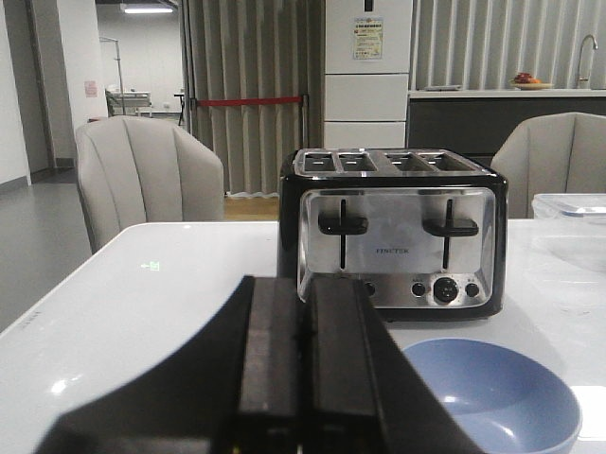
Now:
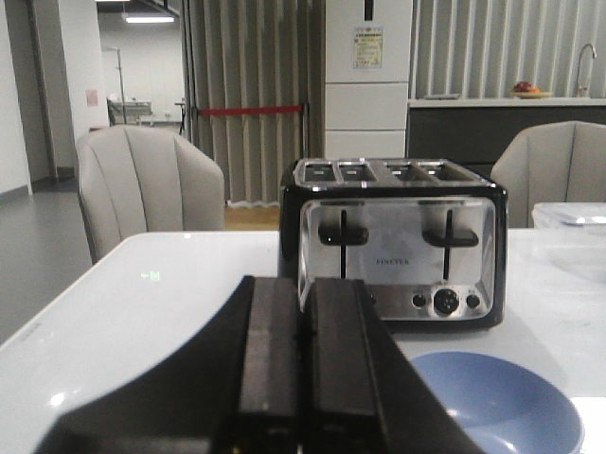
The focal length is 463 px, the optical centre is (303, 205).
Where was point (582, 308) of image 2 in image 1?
[581, 298]
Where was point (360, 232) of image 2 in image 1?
[359, 221]
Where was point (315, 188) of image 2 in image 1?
[315, 178]
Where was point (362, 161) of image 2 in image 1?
[361, 151]
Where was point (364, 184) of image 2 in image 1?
[363, 174]
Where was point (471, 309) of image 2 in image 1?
[470, 298]
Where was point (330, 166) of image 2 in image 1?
[330, 156]
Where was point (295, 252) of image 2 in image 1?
[295, 241]
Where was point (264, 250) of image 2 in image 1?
[264, 240]
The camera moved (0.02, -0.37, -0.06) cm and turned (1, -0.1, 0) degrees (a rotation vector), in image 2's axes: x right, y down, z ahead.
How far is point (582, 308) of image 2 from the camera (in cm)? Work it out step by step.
Same point in image 1: (581, 298)
Lens distortion: small
Corrected for the turn = (581, 298) rotated by (-1, 0.1, 0) degrees = (583, 307)
Disparity in x = 583 - 582 = 1 px, too small to triangulate
Estimated depth ~ 60.4 cm
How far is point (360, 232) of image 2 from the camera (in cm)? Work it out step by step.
Same point in image 1: (359, 221)
Lens distortion: small
Corrected for the turn = (359, 221) rotated by (-1, 0.1, 0) degrees = (360, 229)
Disparity in y = 229 - 232 = -3 px, too small to triangulate
Estimated depth ~ 50.2 cm
